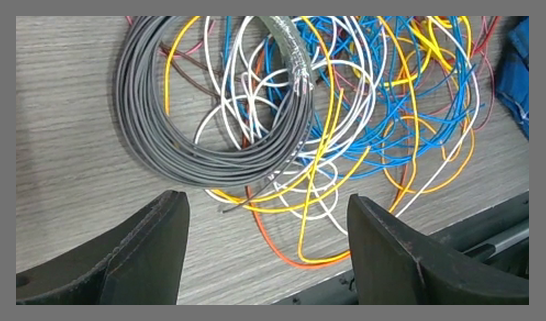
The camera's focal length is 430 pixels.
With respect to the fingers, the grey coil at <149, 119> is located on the left.
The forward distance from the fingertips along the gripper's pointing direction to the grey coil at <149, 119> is 3.2 inches.
